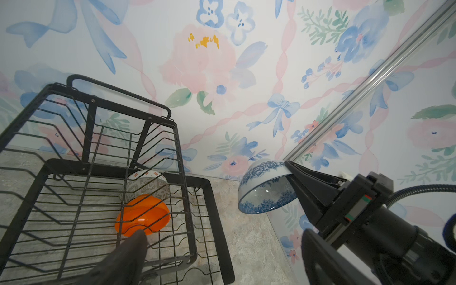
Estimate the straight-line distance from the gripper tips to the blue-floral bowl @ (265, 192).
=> 22.4 centimeters
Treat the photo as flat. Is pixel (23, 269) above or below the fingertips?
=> below
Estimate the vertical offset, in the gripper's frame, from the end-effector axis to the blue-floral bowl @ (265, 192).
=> 12.0 centimeters down
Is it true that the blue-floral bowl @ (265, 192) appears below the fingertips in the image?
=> no
